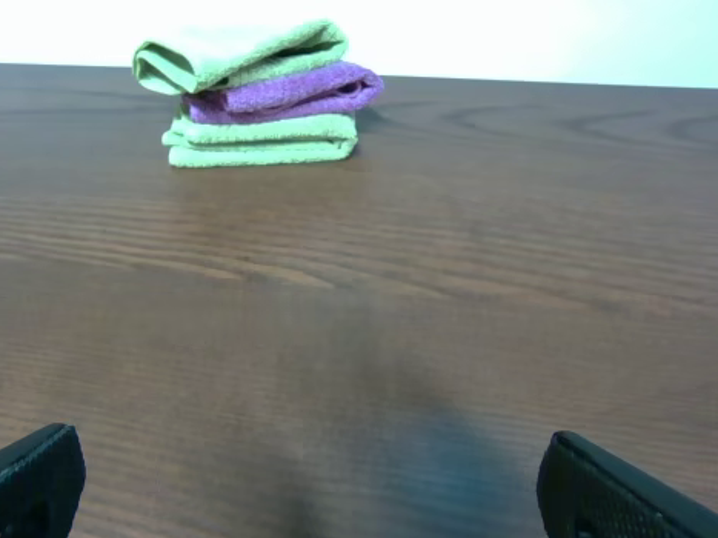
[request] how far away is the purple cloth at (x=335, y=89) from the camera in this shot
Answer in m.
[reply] 0.417 metres
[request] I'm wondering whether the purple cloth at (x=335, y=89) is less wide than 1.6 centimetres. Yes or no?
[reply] No
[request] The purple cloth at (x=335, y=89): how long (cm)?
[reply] 16.2 centimetres
